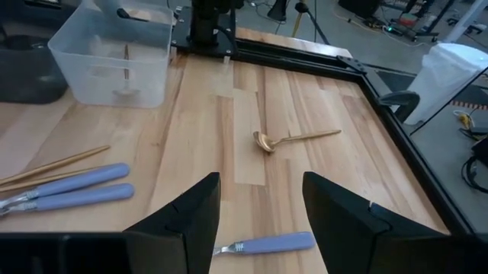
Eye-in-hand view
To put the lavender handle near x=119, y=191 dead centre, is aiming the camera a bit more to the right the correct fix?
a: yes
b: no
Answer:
b
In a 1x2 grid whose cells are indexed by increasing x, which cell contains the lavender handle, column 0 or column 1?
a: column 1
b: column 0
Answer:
b
